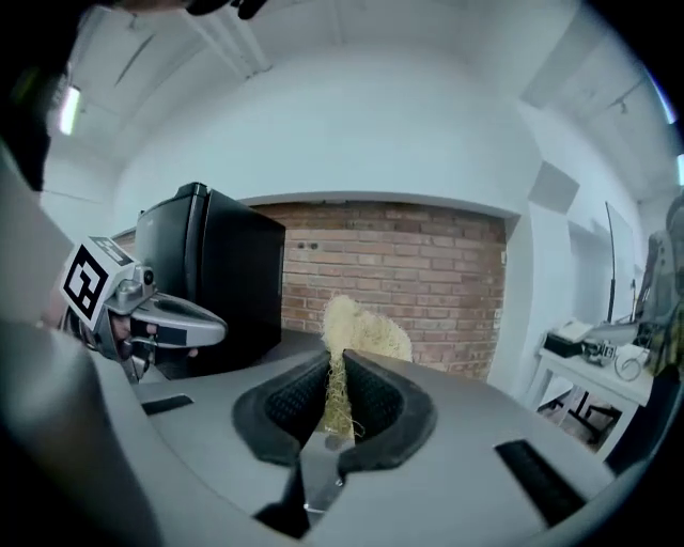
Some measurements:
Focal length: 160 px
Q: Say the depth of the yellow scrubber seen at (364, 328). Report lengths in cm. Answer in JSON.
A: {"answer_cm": 11.2}
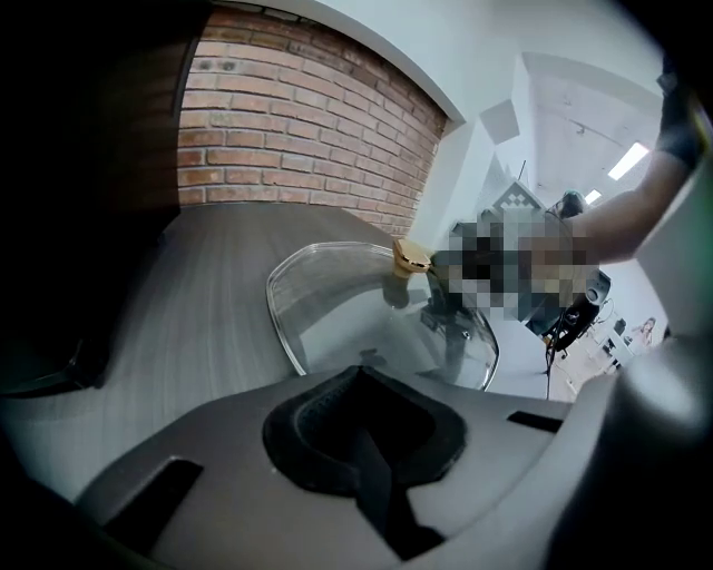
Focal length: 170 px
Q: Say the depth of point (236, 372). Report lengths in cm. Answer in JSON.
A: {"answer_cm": 10.0}
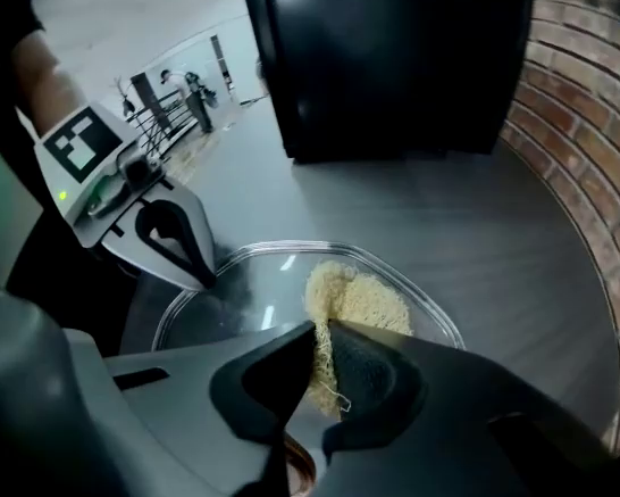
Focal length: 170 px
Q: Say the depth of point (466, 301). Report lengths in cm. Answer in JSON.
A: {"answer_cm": 12.9}
